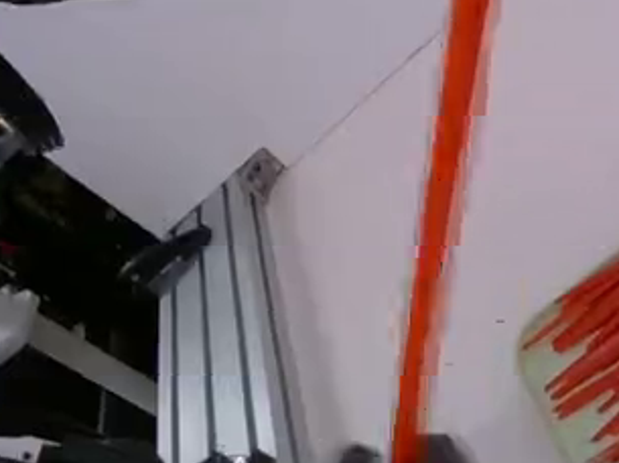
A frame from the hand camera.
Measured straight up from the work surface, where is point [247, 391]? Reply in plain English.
Measured up from the work surface, point [247, 391] is at 4 cm.

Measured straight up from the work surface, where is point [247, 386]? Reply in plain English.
Measured up from the work surface, point [247, 386] is at 4 cm.

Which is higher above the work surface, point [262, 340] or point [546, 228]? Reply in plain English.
The one that's higher is point [262, 340].

